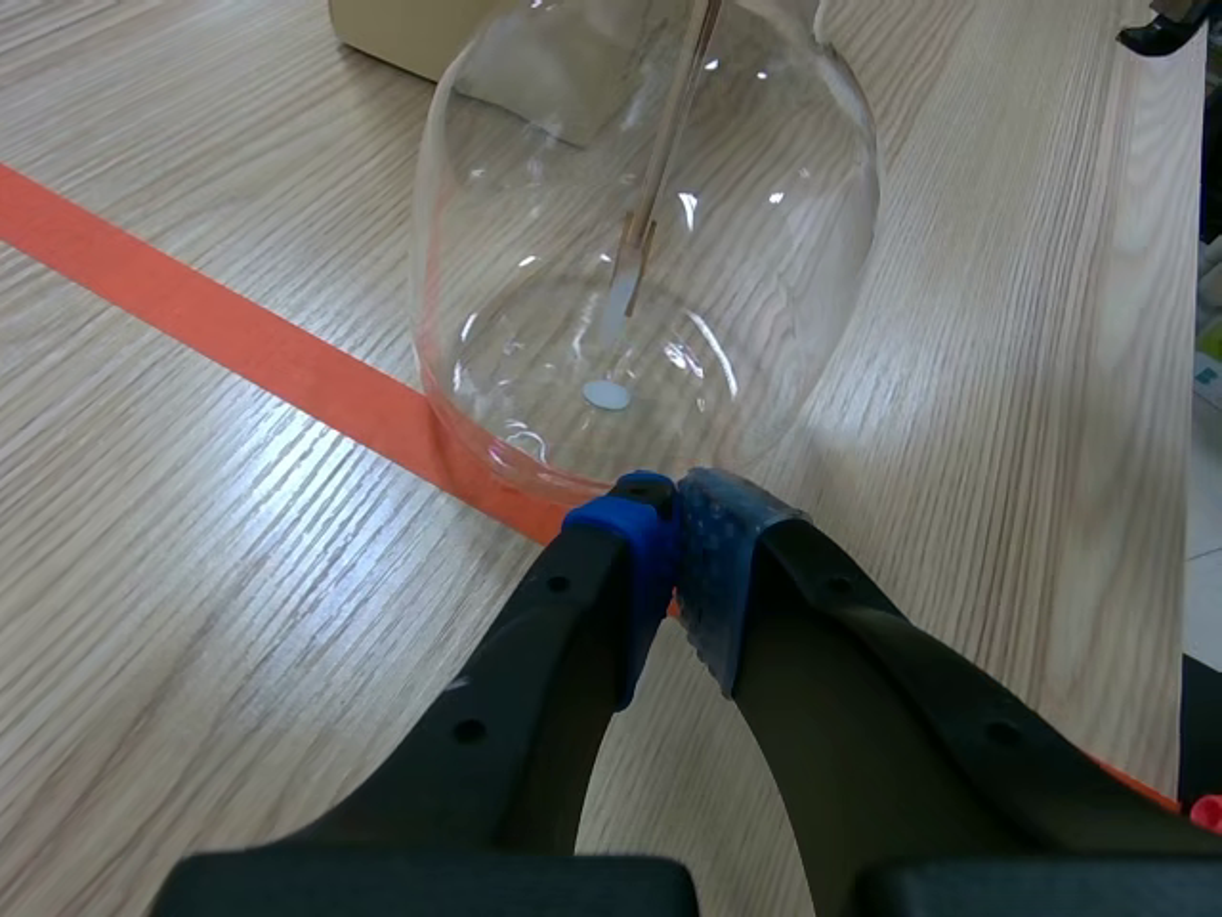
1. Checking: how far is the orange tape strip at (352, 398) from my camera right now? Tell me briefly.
The camera is 183mm from the orange tape strip at (352, 398).
